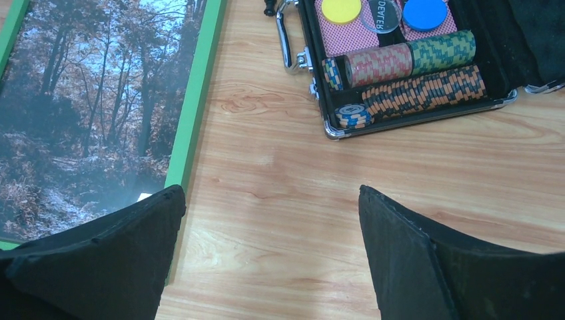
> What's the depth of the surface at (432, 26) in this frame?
34.0 centimetres
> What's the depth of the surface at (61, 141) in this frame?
38.3 centimetres
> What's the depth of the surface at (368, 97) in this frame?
31.7 centimetres
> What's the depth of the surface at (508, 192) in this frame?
31.2 centimetres
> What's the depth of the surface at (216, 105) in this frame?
37.9 centimetres
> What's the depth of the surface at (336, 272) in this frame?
31.4 centimetres
